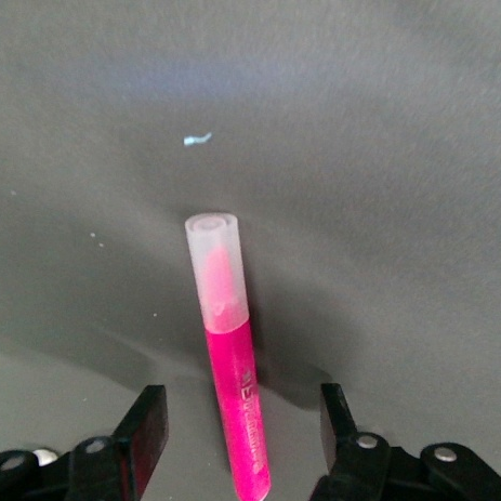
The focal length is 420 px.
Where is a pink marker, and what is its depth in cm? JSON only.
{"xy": [213, 233], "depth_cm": 12.7}
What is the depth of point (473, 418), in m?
0.156
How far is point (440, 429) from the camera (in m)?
0.161
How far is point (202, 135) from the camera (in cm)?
11.7
